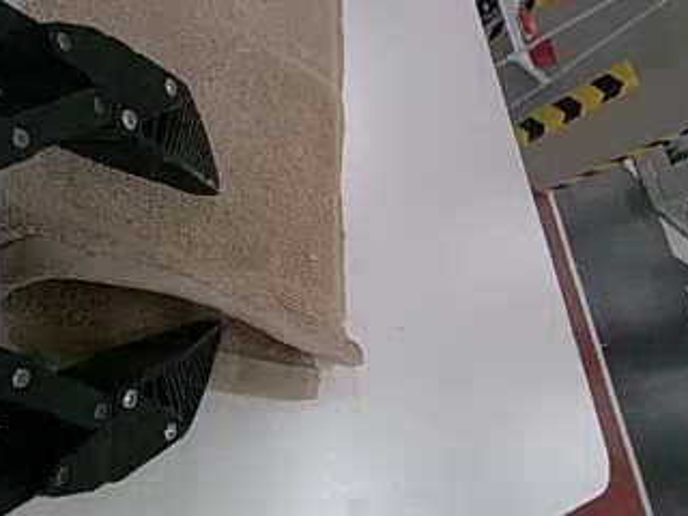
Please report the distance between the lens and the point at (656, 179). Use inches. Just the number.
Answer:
242.6
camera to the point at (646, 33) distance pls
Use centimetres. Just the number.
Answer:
186.0
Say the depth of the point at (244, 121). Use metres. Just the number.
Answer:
0.272
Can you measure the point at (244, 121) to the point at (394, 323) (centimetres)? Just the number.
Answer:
15.5
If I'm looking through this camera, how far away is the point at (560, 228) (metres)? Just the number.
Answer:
2.959
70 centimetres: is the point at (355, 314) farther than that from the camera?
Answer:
No
